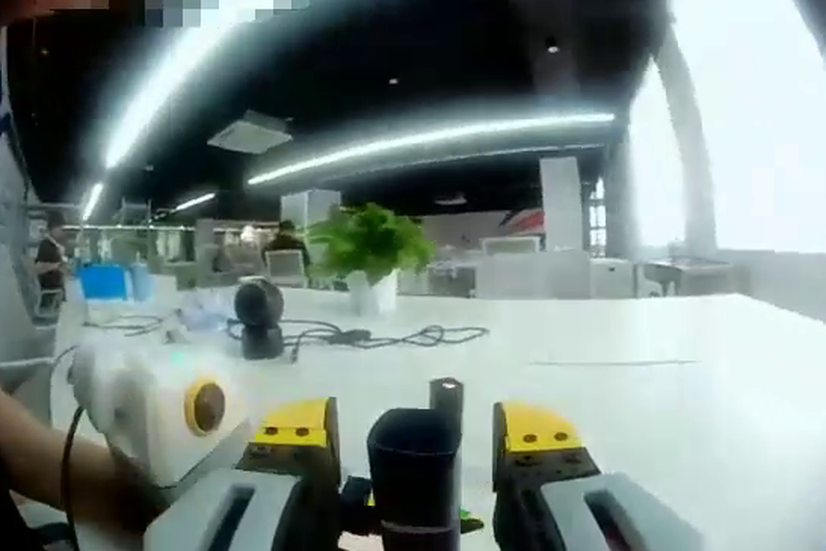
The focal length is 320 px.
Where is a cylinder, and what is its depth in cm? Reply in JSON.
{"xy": [414, 444], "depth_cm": 8.6}
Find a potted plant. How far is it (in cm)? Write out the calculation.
Position in the image: (370, 243)
Opposite edges: (341, 278), (403, 216)
Size in the image = √((403 - 341)² + (278 - 216)²) = 88 px
True size ≈ 25.3 cm
Distance = focal length · true size / size in the image = 320 · 25.3 / 88 = 92.0 cm
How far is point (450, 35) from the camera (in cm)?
236.4
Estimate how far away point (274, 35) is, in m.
2.063
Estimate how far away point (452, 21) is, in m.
2.175
